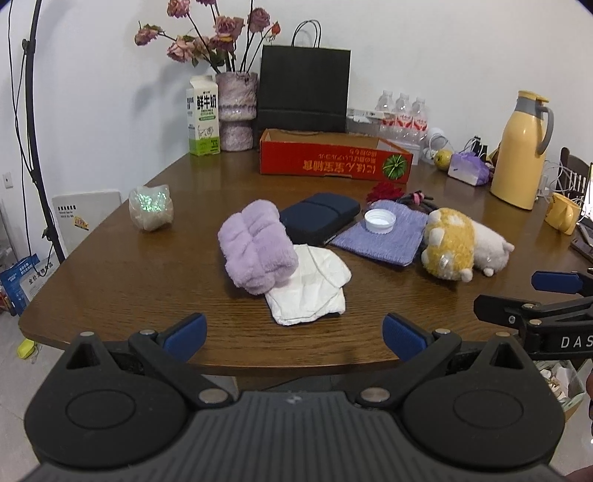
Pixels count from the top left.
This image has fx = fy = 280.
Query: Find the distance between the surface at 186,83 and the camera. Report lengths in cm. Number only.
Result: 75
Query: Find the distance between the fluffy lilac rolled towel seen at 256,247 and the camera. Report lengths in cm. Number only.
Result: 22
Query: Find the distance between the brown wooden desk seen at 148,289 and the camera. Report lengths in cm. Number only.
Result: 23
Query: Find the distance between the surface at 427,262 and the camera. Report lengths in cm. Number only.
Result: 27
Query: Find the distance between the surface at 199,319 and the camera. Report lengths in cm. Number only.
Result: 13
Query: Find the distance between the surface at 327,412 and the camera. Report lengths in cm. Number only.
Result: 5
